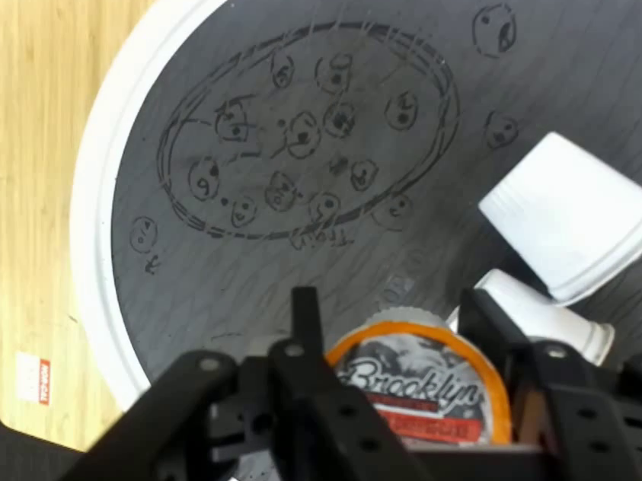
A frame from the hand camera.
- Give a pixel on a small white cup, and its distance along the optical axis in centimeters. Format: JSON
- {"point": [414, 381], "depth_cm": 14}
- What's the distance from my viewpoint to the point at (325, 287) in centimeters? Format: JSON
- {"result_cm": 24}
